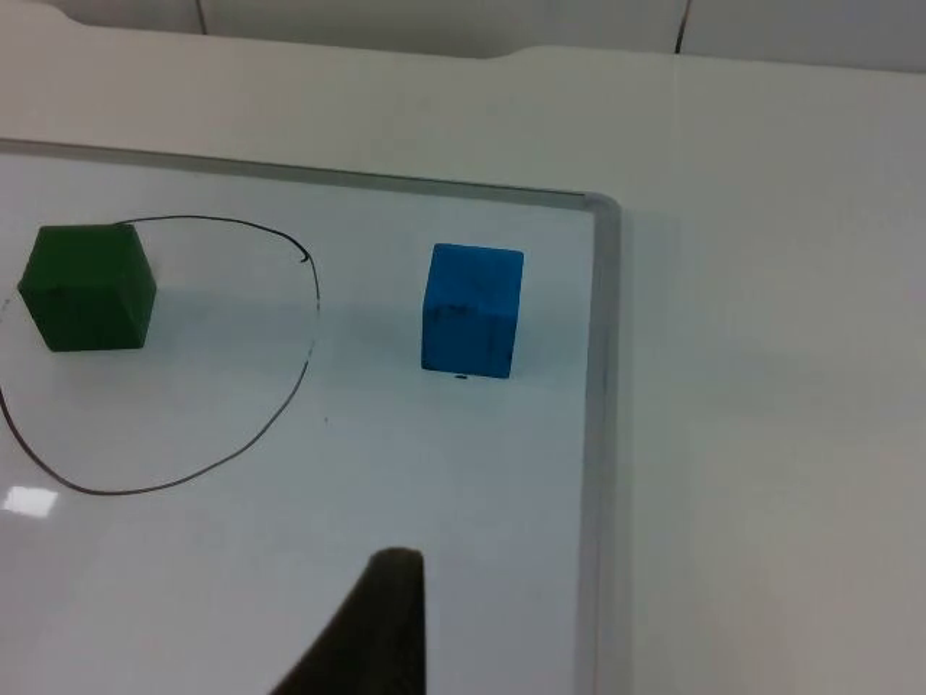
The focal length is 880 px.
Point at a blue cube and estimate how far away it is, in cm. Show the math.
Location: (472, 310)
Edges: (464, 376), (476, 246)
Span in pixels = sqrt((476 - 464)^2 + (376 - 246)^2) = 131 px
Physical span ≈ 7.0 cm
Depth = focal length * physical span / span in pixels = 880 * 7.0 / 131 = 47.0 cm
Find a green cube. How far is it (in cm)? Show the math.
Location: (91, 285)
Edges: (84, 224), (89, 349)
Span in pixels = sqrt((89 - 84)^2 + (349 - 224)^2) = 125 px
Physical span ≈ 6.7 cm
Depth = focal length * physical span / span in pixels = 880 * 6.7 / 125 = 47.2 cm
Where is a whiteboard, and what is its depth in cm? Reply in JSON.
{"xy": [436, 507], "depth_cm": 42.7}
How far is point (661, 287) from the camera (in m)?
0.533
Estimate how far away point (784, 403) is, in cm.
47.7
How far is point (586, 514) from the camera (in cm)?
42.6
